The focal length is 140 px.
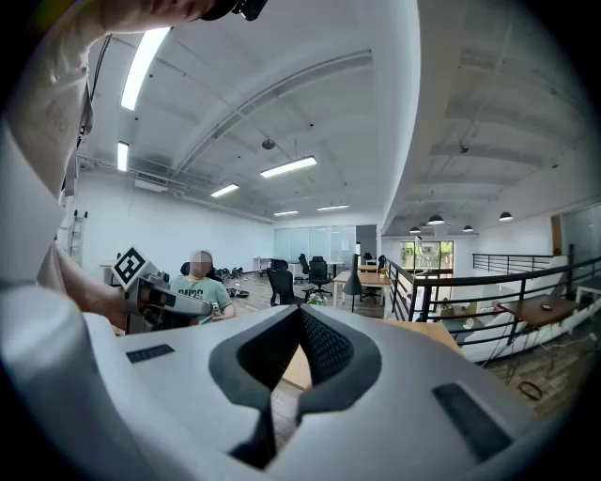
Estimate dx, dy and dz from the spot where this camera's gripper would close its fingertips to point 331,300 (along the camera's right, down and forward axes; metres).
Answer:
(0.767, 1.569, 3.313)

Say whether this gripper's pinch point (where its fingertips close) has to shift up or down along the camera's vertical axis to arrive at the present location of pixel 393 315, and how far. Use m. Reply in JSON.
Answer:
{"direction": "down", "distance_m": 1.305}

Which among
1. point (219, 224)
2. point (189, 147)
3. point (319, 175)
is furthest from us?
point (219, 224)

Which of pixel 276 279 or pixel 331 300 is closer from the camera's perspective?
pixel 276 279

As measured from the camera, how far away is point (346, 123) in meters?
2.208

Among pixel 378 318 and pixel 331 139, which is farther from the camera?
pixel 331 139

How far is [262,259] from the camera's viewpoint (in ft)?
21.114

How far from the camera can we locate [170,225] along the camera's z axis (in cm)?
355.3

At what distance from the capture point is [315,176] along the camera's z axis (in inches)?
171.25

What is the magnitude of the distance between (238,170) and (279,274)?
3.626m

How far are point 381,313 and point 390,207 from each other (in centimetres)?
220.1

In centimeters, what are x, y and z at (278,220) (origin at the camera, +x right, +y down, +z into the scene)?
(-112.0, -82.4, 677.0)

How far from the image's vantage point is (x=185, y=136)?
2.008 meters

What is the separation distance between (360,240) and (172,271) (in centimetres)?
695.9

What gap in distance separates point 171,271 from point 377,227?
7.549 m

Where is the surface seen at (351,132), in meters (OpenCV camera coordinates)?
(1.033, -2.149, 2.434)

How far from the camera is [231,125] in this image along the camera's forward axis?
1.987 meters

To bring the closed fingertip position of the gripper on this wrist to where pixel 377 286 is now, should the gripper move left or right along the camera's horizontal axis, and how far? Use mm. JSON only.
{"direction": "right", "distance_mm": 1245}

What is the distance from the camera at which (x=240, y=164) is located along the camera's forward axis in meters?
3.621

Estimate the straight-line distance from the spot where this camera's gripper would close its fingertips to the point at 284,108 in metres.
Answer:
2.909

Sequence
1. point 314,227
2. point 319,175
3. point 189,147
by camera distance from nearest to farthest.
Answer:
point 189,147, point 319,175, point 314,227

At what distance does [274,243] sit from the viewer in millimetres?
6831

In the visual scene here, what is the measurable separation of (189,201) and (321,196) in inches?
206.06

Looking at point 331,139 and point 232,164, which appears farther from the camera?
point 232,164

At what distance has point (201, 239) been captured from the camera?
4.468 meters

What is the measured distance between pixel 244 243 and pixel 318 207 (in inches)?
142.58

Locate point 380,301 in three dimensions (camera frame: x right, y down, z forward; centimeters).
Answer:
(186.3, 150.3, 290.4)
